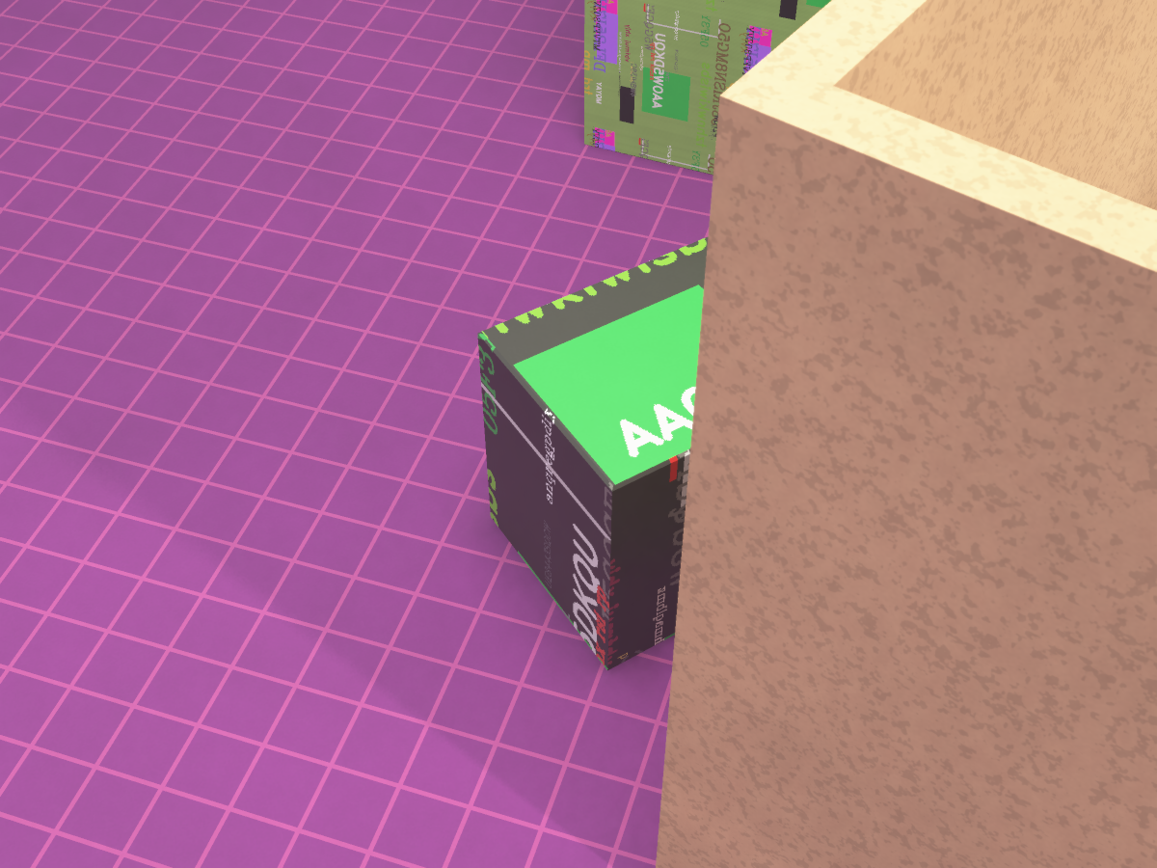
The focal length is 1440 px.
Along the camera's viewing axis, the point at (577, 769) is 14 inches out.
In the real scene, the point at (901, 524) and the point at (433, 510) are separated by 9 inches, point to point.
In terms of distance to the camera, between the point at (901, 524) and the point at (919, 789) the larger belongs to the point at (919, 789).
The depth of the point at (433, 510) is 16 inches.
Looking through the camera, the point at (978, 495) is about 7 inches away.
